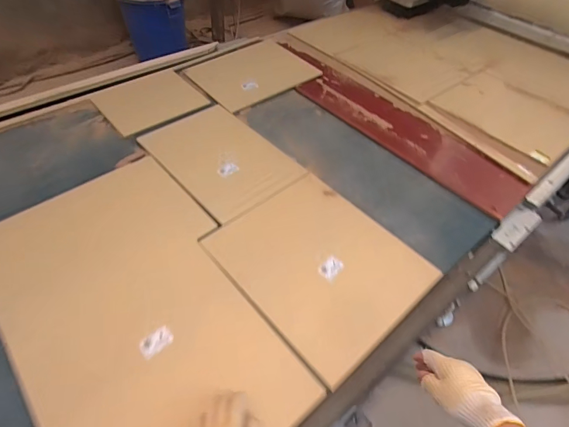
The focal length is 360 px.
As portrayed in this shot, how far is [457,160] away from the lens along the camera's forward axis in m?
1.137

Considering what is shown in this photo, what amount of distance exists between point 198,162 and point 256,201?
23.0 cm

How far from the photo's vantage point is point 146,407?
0.668m

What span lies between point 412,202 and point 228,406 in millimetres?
698

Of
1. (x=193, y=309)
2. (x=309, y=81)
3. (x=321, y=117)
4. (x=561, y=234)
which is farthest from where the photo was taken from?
(x=561, y=234)

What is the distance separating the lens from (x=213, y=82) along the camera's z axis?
1.366m

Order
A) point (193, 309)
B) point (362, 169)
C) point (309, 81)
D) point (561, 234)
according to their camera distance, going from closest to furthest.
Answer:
1. point (193, 309)
2. point (362, 169)
3. point (309, 81)
4. point (561, 234)

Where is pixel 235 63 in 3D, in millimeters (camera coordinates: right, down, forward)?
(-199, -607, 1455)

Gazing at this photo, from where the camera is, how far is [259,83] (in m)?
1.365

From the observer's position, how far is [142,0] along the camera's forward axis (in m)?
2.247

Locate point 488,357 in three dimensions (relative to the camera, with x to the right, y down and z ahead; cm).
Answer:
(83.5, 58.8, 147.1)

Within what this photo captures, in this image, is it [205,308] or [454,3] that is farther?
[454,3]

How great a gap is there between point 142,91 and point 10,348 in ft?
3.063

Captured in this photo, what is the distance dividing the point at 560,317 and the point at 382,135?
4.047 ft

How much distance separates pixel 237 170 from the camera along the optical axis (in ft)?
3.487

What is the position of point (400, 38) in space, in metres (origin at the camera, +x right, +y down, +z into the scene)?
(0.498, -0.754, 1.546)

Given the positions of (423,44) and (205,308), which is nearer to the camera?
(205,308)

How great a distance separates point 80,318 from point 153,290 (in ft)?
0.466

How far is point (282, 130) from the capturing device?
118.9cm

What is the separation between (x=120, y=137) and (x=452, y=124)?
1097 mm

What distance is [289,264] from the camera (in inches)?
35.31

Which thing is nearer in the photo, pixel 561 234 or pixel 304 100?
pixel 304 100

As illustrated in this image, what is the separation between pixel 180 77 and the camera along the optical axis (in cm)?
136.6
